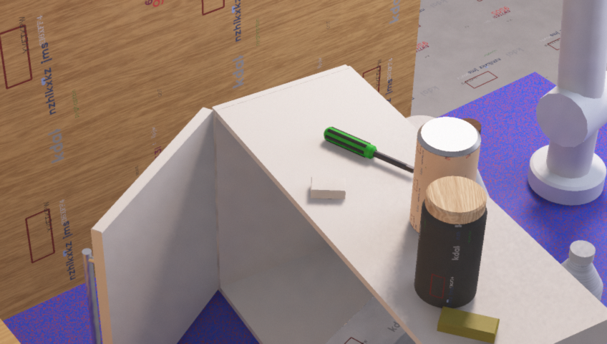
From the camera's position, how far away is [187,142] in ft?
5.149

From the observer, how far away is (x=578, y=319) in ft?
4.411

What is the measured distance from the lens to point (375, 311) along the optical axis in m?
1.648

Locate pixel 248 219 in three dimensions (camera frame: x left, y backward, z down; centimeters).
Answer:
(7.2, -174.7, 6.2)

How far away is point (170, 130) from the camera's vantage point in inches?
86.42

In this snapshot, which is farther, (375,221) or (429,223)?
(375,221)

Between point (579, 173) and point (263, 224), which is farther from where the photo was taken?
point (579, 173)

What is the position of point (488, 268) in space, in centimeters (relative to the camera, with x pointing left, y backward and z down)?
(-19.4, -140.1, 10.1)

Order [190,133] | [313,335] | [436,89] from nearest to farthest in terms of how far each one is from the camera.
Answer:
[190,133]
[313,335]
[436,89]

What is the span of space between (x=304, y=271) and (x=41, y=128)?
0.488 metres

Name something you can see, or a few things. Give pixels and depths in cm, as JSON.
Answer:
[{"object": "jar", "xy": [450, 241], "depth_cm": 128.9}]

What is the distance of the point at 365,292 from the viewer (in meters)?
1.790

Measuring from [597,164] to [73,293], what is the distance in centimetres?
78.5

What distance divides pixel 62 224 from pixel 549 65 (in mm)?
1844

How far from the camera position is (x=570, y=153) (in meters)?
1.920

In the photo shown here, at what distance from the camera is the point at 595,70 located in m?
1.837

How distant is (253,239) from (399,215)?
35.4 centimetres

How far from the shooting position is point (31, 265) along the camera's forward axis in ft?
7.077
